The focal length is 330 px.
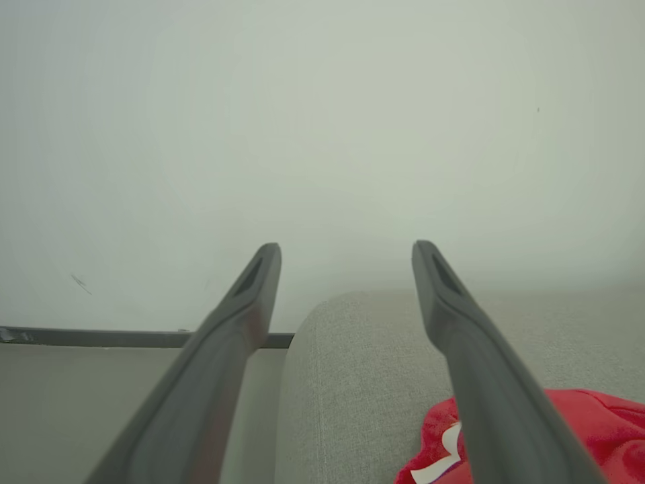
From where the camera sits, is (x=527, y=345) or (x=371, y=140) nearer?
(x=527, y=345)

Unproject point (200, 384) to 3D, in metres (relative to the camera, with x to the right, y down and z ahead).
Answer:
(-0.025, 0.029, 0.068)

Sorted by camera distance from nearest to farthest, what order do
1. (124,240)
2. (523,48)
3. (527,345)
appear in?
(527,345) < (523,48) < (124,240)

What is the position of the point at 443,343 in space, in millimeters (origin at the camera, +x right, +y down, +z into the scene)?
(31, 26, 83)

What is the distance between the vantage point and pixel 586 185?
652mm

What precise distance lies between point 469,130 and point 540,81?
0.434 ft

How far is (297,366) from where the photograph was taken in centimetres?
40.2

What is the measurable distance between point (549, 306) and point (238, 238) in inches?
21.36

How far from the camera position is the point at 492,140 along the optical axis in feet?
1.993

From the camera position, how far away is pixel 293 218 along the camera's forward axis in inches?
26.19

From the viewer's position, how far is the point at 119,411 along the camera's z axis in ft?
2.086

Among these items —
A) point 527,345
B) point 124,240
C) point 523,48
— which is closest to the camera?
point 527,345

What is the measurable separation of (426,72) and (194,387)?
1.992 feet

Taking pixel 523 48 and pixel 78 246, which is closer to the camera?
pixel 523 48

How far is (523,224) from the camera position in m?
0.689

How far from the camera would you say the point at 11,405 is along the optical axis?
616 mm

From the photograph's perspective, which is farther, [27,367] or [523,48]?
[27,367]

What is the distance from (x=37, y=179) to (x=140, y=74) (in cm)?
28.1

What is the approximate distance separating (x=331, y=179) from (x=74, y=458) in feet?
2.211

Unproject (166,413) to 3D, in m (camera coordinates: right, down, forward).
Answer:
(-0.030, 0.032, 0.061)

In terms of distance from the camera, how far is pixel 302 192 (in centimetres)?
64.3

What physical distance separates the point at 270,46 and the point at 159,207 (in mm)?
345

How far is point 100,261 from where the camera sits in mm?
687
